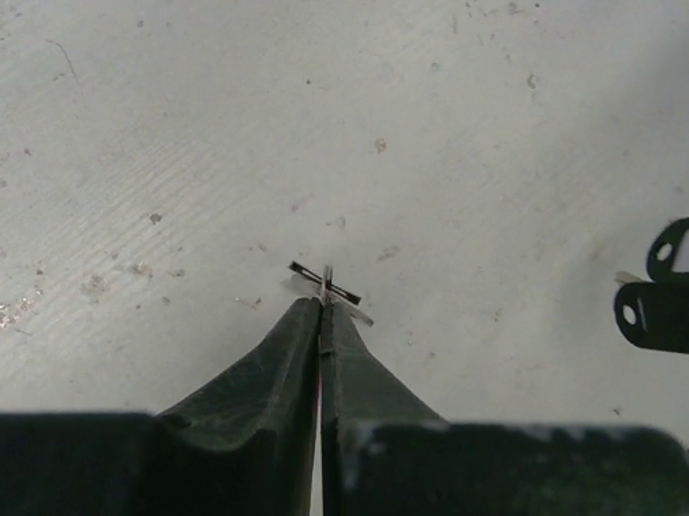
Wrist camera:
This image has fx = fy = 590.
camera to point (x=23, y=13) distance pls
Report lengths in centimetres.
21.7cm.
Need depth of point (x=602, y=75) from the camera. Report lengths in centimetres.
26.9cm.
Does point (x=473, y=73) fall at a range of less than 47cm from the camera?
Yes.
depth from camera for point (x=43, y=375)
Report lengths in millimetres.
212mm.
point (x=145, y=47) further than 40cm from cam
No.
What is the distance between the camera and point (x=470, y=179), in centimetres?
25.2cm.
